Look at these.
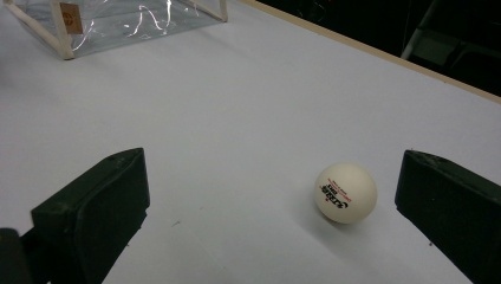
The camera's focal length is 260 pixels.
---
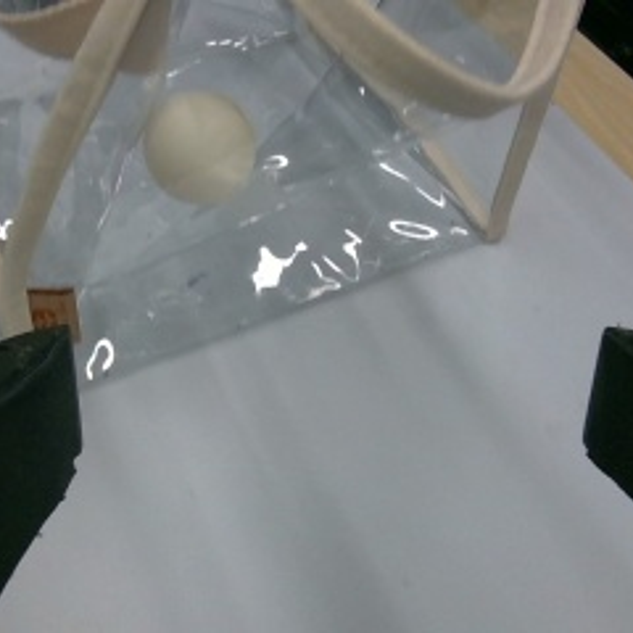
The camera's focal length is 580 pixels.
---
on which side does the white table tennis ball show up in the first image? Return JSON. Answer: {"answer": "right"}
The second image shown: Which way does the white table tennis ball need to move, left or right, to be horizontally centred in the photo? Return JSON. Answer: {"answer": "right"}
